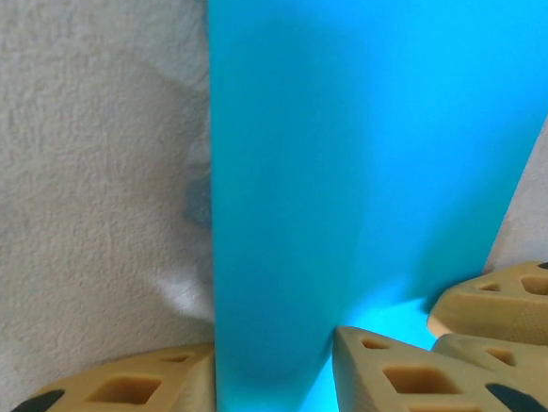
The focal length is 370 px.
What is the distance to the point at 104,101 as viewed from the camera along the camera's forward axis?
0.171ft

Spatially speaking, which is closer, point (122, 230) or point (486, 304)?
point (122, 230)

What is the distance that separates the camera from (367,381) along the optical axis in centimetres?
6.5

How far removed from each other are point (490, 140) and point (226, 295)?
0.231 feet

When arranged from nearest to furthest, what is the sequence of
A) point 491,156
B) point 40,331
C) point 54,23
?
1. point 54,23
2. point 40,331
3. point 491,156

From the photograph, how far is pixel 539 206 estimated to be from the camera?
0.363 ft

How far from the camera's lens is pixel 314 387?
98mm

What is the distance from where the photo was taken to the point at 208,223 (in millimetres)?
69

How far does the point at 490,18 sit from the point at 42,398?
106mm

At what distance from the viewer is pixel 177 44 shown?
5.2cm

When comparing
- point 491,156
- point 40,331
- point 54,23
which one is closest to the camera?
point 54,23

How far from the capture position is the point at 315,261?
79mm

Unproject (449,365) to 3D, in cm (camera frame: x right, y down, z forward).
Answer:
(3.4, 3.0, 7.0)

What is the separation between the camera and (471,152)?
0.284 ft

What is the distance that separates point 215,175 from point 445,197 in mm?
59

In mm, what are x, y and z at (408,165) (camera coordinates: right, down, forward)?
(29, -9, 80)

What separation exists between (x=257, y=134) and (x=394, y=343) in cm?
5.4

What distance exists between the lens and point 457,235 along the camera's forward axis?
0.10 metres

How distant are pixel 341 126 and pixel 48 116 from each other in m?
0.05

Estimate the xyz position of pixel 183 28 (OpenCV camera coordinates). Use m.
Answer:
(-0.013, -0.025, 0.051)
